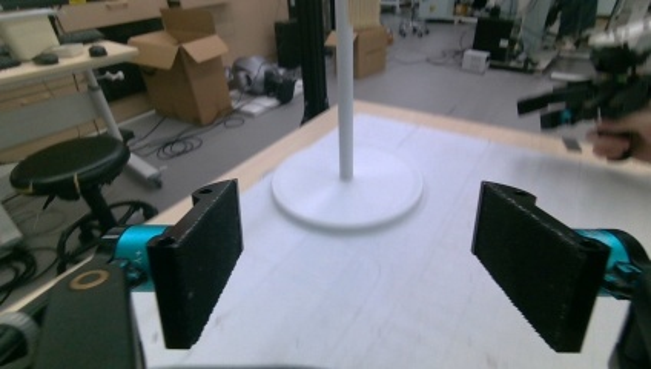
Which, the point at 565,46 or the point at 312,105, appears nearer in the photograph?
the point at 312,105

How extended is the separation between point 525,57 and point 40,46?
333.4 centimetres

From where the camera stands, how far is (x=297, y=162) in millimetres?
505

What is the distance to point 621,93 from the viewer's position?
1.258ft

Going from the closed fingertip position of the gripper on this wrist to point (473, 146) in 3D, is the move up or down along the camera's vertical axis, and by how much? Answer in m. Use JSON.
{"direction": "up", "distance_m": 0.067}

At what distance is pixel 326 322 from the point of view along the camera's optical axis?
291mm

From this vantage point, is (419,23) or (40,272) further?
(419,23)

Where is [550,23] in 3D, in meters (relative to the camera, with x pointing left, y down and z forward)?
(-2.092, -1.475, 3.044)

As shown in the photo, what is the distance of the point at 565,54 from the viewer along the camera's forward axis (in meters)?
3.220

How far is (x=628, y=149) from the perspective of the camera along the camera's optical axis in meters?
0.416

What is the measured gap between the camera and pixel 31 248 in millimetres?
1363

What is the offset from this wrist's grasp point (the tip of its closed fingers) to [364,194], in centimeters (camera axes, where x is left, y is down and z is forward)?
(-4.2, 0.7, 31.8)

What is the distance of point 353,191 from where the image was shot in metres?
0.438

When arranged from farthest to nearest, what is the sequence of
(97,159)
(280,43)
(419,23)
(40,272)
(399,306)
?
(419,23)
(280,43)
(40,272)
(97,159)
(399,306)

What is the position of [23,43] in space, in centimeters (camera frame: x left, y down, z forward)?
(112.1, -52.1, 123.5)

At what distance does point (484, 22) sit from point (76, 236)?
127.11 inches

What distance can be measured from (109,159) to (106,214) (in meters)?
0.241

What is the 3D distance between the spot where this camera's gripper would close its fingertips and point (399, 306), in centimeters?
22.2

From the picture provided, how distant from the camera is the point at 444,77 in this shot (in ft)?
9.426

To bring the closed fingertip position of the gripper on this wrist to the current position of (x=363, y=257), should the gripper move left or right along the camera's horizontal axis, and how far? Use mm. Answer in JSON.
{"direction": "right", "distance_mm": 31}

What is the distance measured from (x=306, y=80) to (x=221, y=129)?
92.2cm

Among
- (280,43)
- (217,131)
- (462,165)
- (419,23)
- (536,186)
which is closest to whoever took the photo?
(536,186)

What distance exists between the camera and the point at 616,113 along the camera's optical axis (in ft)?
1.211

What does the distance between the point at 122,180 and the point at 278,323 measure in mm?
1785

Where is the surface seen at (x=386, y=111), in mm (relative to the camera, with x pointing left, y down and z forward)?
(-136, -158, 729)

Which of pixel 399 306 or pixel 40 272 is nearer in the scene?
pixel 399 306

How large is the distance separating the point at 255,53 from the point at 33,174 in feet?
8.413
